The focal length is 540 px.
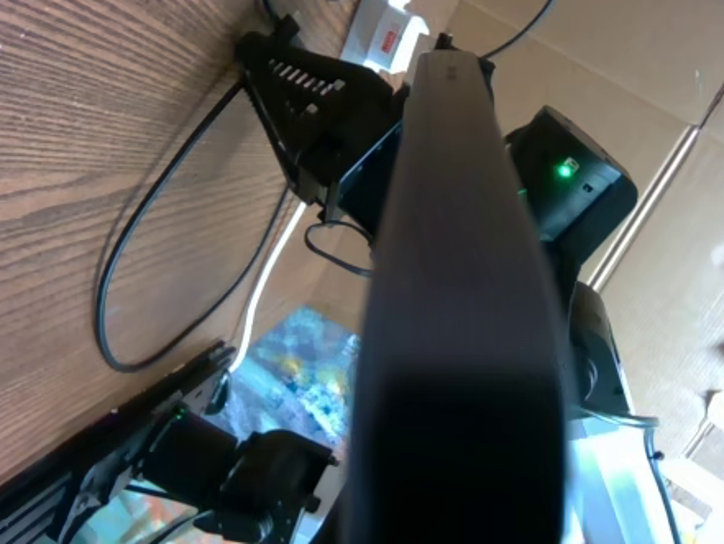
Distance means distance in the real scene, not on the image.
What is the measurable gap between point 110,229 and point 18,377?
0.089 m

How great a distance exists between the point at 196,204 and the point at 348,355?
713 mm

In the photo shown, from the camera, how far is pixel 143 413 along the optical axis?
0.426m

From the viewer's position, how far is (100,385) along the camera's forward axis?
1.259ft

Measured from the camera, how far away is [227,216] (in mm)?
433

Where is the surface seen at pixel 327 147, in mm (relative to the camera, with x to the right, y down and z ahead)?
(-18, -66, 286)

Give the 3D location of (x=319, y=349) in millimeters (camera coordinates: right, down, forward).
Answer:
(-80, 150, 1049)

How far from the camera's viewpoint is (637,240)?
869mm

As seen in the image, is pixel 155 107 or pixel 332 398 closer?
pixel 155 107

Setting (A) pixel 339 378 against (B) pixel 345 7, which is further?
(A) pixel 339 378

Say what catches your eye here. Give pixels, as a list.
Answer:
- phone (449, 308)

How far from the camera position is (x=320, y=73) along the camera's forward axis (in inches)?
11.79

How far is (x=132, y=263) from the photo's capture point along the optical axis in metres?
0.337

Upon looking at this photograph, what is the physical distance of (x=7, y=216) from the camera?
22.7cm

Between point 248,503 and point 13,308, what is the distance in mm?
224

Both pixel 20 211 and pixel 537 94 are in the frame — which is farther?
pixel 537 94

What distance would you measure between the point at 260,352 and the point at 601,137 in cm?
73.1

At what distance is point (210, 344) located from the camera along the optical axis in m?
0.567
